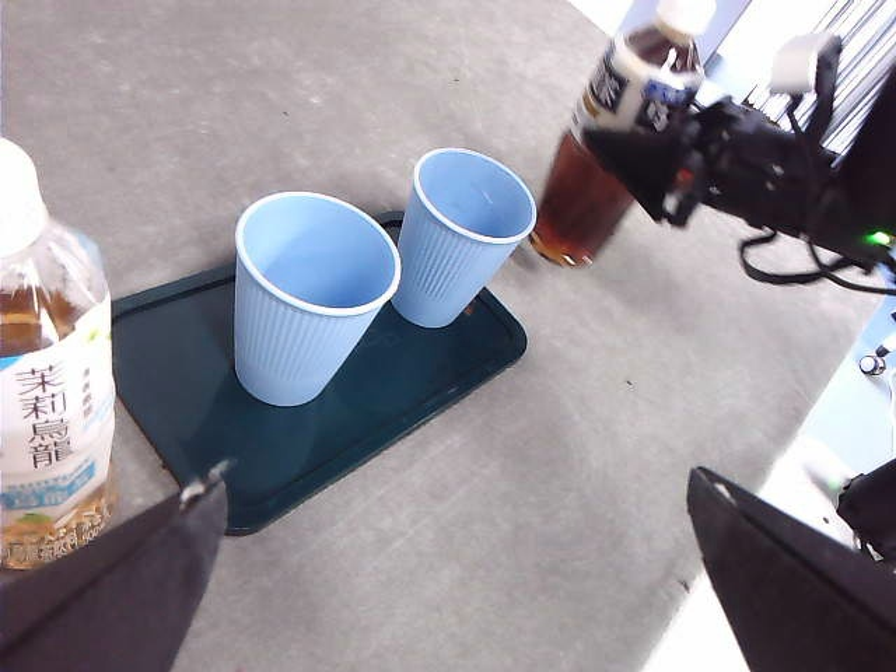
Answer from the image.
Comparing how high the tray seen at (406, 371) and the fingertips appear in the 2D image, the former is higher.
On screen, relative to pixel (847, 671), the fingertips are higher.
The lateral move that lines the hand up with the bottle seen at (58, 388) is 12.2 cm to the left.
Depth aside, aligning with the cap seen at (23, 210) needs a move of 11.2 cm to the left and 4.4 cm up.
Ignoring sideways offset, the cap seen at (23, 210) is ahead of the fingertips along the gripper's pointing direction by 5.9 cm.
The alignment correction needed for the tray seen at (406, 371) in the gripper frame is 3.7 cm to the left and 10.4 cm down.
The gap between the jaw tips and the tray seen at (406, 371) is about 31.6 cm.
